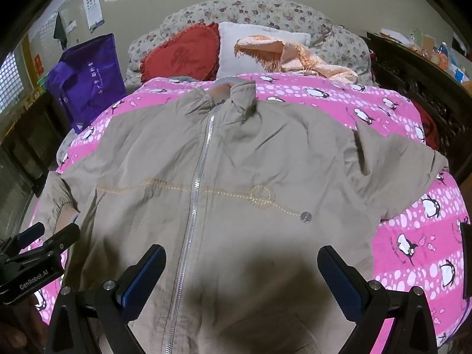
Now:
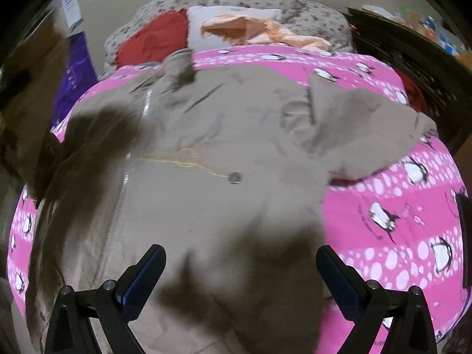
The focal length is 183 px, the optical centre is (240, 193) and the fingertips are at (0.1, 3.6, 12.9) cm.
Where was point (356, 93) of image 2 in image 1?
[393, 141]
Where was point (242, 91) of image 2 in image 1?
[306, 135]
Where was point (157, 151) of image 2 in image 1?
[230, 185]
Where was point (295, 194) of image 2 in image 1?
[352, 232]
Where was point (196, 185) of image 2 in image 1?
[273, 222]
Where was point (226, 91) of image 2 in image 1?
[293, 132]
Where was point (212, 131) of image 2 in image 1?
[283, 171]
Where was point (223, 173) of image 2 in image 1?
[296, 212]
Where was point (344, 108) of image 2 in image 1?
[385, 156]
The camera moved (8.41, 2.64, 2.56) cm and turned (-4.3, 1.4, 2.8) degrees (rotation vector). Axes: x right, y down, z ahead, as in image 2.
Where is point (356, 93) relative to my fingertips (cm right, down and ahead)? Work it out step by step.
In image 1: (393, 141)
Lens distortion: too large to triangulate
Estimated depth: about 20.1 cm
Right of the camera: about 17.4 cm
Down from the camera: about -14.9 cm
Offset = (right, down, depth) - fingertips = (17.4, -14.9, 20.1) - (0.1, 3.6, 12.9) = (17.3, -18.5, 7.2) cm
Between the fingers? no
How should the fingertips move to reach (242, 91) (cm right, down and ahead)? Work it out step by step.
In image 1: (306, 135)
Lens distortion: too large to triangulate
Estimated depth: about 21.4 cm
Right of the camera: about 0.3 cm
Down from the camera: about -13.4 cm
Offset = (right, down, depth) - fingertips = (0.3, -13.4, 21.4) - (0.1, 3.6, 12.9) = (0.2, -17.0, 8.5) cm
Between the fingers? no
